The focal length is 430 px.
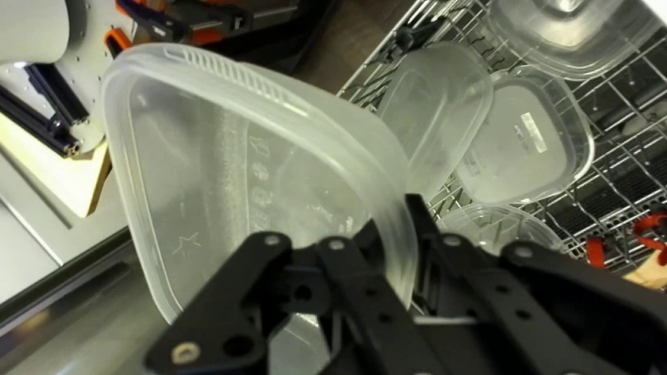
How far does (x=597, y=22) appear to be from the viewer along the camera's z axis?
1.493ft

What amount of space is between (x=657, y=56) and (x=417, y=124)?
264 mm

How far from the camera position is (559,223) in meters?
0.617

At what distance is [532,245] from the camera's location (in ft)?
0.409

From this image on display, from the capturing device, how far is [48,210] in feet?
3.752

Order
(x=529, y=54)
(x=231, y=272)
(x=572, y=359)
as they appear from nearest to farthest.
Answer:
(x=572, y=359) < (x=231, y=272) < (x=529, y=54)

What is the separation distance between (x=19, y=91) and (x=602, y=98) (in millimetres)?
813

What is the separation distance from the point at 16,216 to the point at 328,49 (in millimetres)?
960

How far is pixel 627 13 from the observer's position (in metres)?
0.447

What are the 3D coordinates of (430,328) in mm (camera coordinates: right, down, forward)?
(19, 28, 86)

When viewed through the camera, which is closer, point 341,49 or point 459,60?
point 459,60

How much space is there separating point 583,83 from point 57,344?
100.4 cm

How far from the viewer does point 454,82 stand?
0.513m

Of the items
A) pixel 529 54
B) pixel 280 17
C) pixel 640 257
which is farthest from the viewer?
pixel 280 17

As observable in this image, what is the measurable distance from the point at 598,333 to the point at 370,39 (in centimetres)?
121.1

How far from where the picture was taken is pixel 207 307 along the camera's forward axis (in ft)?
0.319

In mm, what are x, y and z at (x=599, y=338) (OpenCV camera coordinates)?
(63, 36, 106)

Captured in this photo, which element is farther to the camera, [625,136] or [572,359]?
[625,136]

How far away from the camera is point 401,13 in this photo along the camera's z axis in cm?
116.5

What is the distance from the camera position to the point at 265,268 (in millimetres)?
111

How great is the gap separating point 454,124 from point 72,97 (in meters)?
0.531

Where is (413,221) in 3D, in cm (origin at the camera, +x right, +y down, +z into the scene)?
(2.7, 1.1, 14.8)
